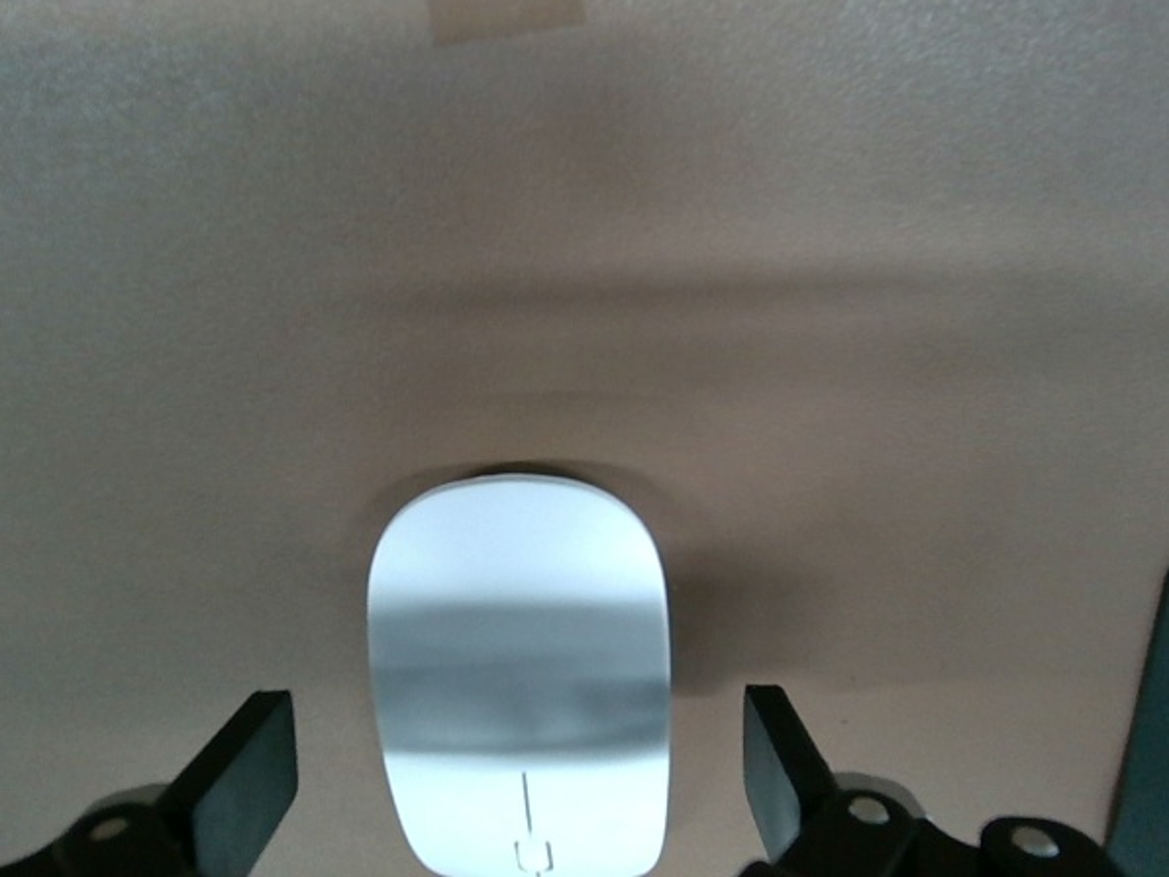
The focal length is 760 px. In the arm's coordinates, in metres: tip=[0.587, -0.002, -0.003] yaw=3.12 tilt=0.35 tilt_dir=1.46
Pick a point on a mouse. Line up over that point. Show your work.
Mouse: at (520, 671)
Going straight down, the gripper lands at: (523, 702)
Offset right in the image ~ 0.001 m
Offset up in the image ~ 0.015 m
Image right, in the arm's axes = (cos(yaw), sin(yaw)) = (cos(3.12), sin(3.12)) = (-1.000, 0.022)
Image up, in the arm's axes = (-sin(yaw), cos(yaw)) = (-0.022, -1.000)
Move = offset right * image right + offset up * image up = 0.001 * (-1.000, 0.022) + 0.015 * (-0.022, -1.000) = (-0.001, -0.015) m
New position = tip + move = (0.587, -0.002) + (-0.001, -0.015) = (0.586, -0.017) m
Length of the move = sqrt((-0.001)**2 + (-0.015)**2) = 0.015 m
Already lined up (within 0.02 m)? 0.015 < 0.02, so yes
